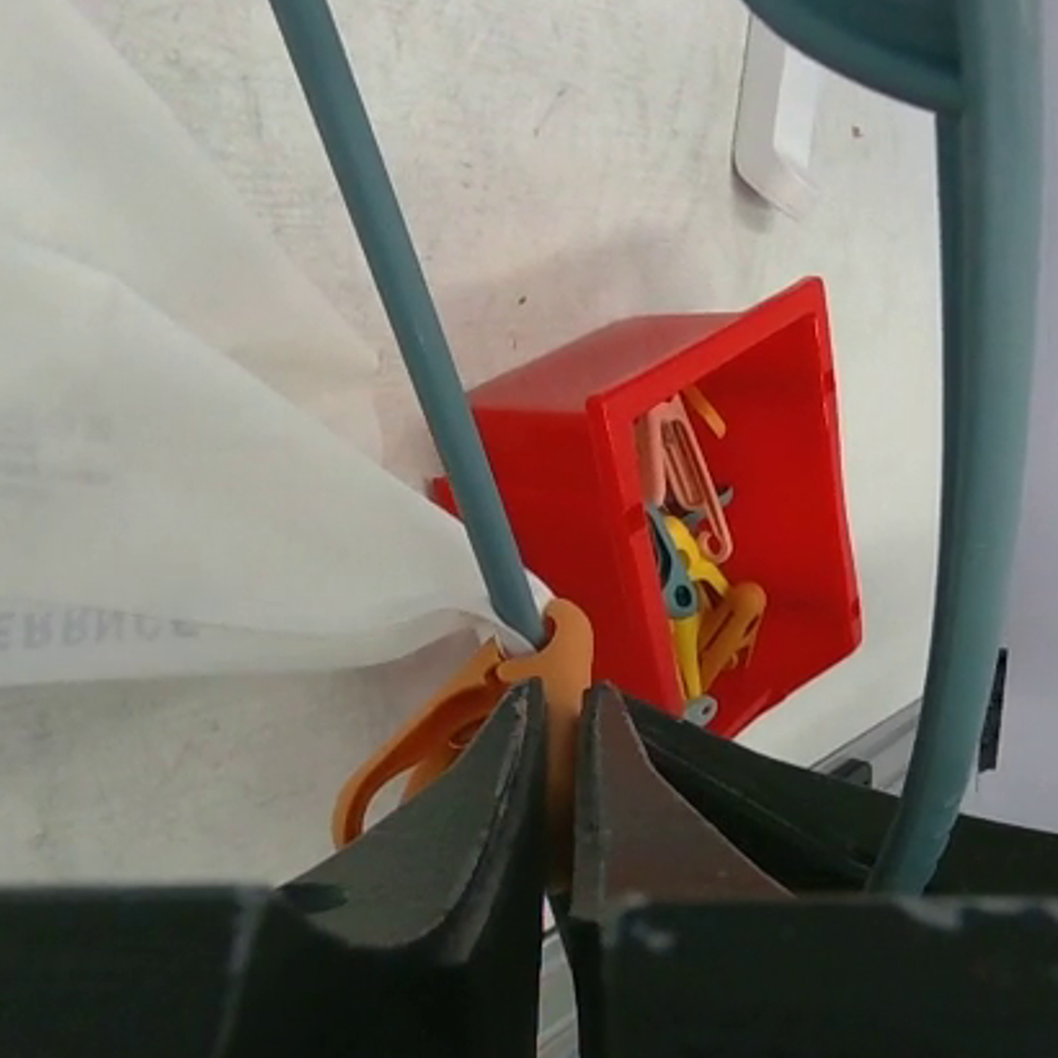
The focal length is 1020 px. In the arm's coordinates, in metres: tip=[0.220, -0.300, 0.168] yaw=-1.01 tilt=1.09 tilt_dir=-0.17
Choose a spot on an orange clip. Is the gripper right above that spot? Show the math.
Orange clip: at (445, 731)
Where the gripper would land: (136, 601)
Offset right in the image ≈ -0.007 m (as if seen from straight overhead; perspective puts the point's pixel right of the landing spot)
Offset up in the image ≈ -0.007 m
Image right, in the arm's axes = (cos(yaw), sin(yaw)) = (cos(-1.01), sin(-1.01)) = (0.532, -0.847)
Image up, in the arm's axes = (-sin(yaw), cos(yaw)) = (0.847, 0.532)
Move = offset right · image right + offset up · image up = -0.007 · (0.532, -0.847) + (-0.007) · (0.847, 0.532) = (-0.010, 0.002) m
Target = tip + move = (0.220, -0.300) + (-0.010, 0.002) = (0.210, -0.298) m
Distance to move = √((-0.010)² + 0.002²) = 0.010 m
Lined up (within 0.02 m)? 0.010 < 0.02, so yes
